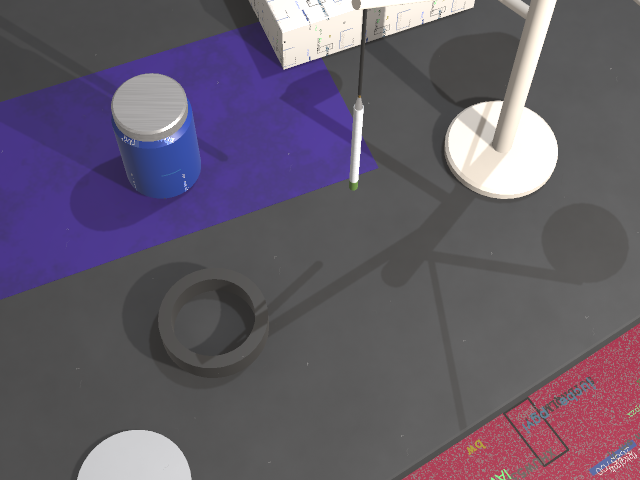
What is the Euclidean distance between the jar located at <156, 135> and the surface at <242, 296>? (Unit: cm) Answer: That's roughly 17cm.
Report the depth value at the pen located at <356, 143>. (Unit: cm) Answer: 85cm.
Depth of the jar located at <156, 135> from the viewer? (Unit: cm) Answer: 92cm or so.
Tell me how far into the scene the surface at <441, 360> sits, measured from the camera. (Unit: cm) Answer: It's roughly 93cm from the lens.
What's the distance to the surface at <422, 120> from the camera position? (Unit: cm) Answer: 106cm.
